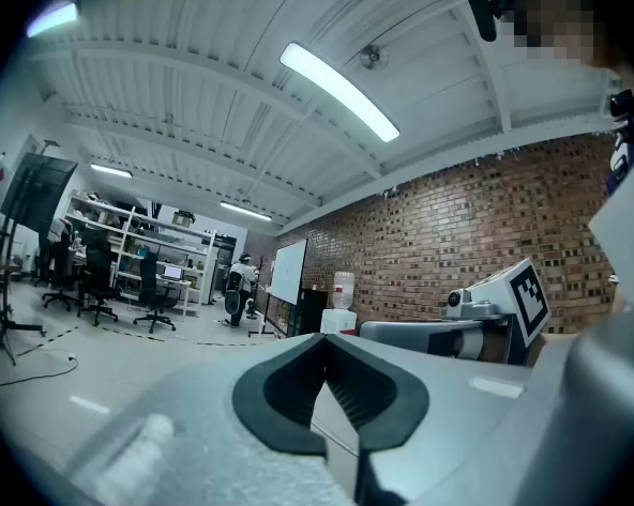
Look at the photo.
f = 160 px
What's the camera depth reading for the spot at pixel (342, 118), in metres? Tell me briefly.
Answer: Maybe 1.52 meters.
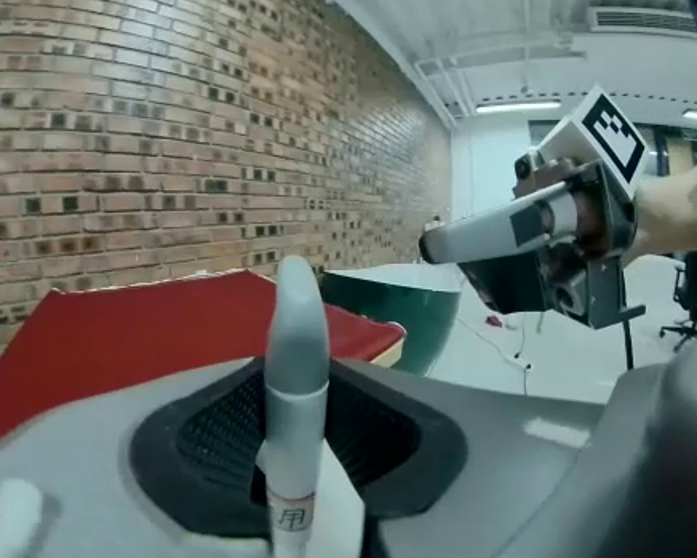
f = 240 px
What's the camera depth reading for the spot at pixel (187, 71), in metres? Tell me briefly.
Answer: Maybe 0.52 meters.
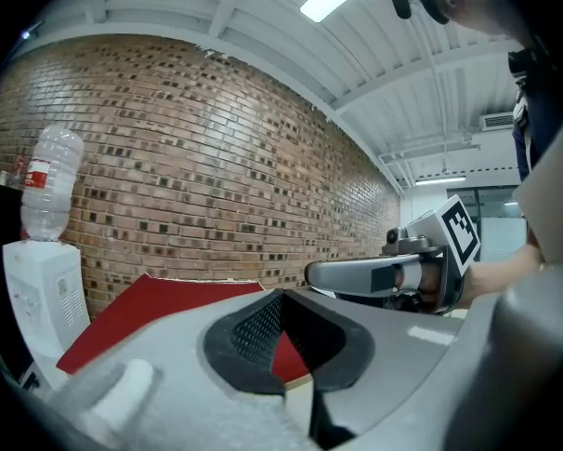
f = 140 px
What's the camera depth reading for the spot at pixel (229, 159), in metres? Tell me briefly.
Answer: Maybe 0.79 meters.
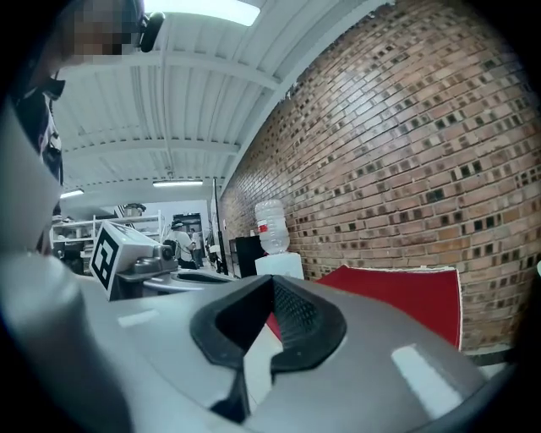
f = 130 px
What's the camera depth reading for the spot at pixel (248, 238), in metres? Tell me briefly.
Answer: Maybe 1.48 meters.
